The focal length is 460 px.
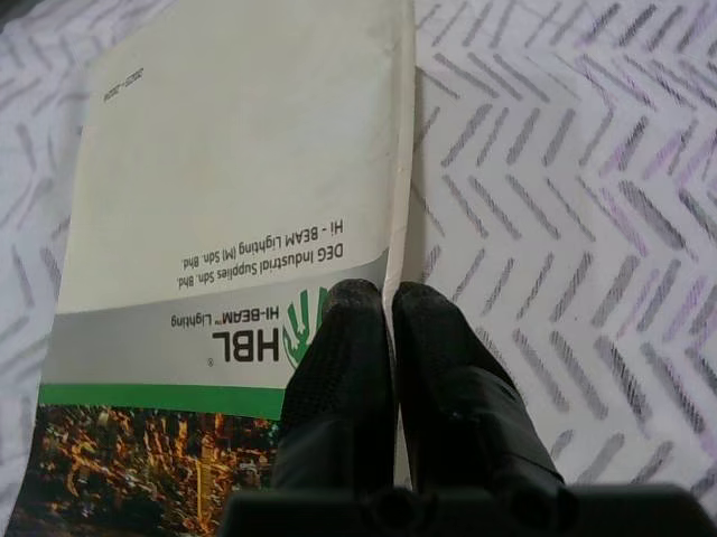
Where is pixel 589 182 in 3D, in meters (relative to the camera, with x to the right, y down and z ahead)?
(0.101, -0.036, 0.198)

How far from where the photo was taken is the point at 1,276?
220 mm

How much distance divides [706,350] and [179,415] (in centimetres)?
19.5

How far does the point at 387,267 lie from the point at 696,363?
148 mm

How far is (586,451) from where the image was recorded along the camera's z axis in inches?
6.64

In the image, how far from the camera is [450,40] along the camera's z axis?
230mm

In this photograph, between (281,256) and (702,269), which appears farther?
(702,269)

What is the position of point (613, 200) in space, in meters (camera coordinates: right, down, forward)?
(0.110, -0.027, 0.195)

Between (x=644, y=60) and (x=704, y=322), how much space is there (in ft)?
0.410

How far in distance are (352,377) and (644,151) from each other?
0.642 ft

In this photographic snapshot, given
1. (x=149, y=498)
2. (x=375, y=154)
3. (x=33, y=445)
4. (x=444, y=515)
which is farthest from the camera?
(x=33, y=445)

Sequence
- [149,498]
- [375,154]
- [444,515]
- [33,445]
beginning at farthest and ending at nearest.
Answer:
[33,445] → [149,498] → [375,154] → [444,515]

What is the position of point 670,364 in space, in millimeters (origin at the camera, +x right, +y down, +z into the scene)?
(120, 39, 174)

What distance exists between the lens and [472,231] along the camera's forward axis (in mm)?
197

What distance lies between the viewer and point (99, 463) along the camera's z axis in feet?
0.557

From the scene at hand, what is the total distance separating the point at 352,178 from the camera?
120 mm

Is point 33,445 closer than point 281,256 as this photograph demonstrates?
No

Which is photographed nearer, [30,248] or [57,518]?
[57,518]

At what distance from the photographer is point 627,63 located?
0.214m

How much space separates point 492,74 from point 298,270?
0.512 feet

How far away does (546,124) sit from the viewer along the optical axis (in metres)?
0.209

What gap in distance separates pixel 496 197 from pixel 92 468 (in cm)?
19.6

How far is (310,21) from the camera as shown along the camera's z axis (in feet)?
0.472
